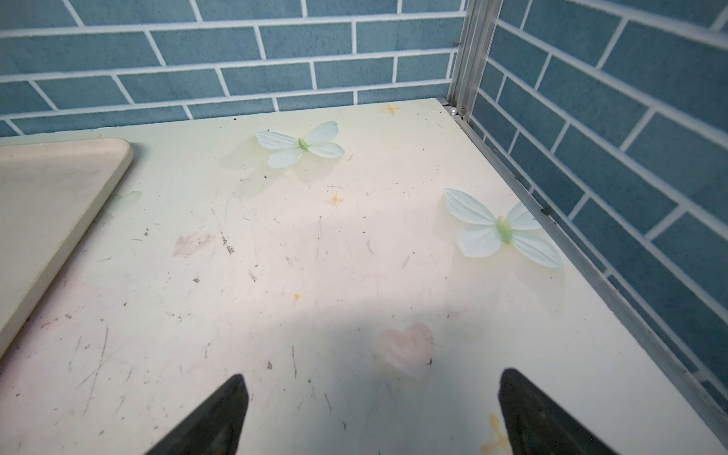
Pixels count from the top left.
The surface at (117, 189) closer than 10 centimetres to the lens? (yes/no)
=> no
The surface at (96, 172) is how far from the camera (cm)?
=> about 27 centimetres
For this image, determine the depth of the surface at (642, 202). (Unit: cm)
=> about 22 centimetres
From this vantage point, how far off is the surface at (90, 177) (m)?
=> about 0.27 metres
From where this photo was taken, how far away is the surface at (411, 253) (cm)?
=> about 22 centimetres
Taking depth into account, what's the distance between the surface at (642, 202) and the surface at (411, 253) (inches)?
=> about 8 inches
